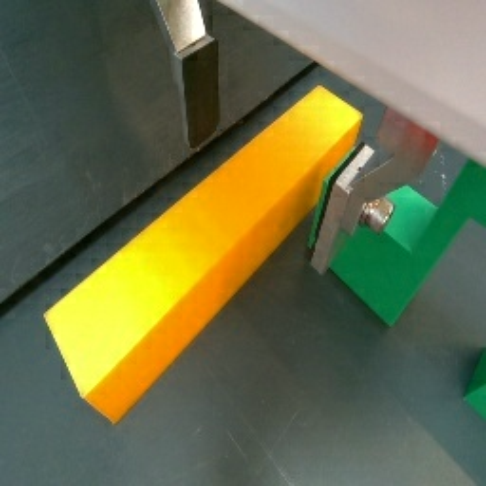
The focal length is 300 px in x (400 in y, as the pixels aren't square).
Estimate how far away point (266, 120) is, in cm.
25.1
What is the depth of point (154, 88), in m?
0.202
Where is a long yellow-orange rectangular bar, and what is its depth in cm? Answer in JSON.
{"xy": [122, 327], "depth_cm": 12.6}
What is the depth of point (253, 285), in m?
0.179
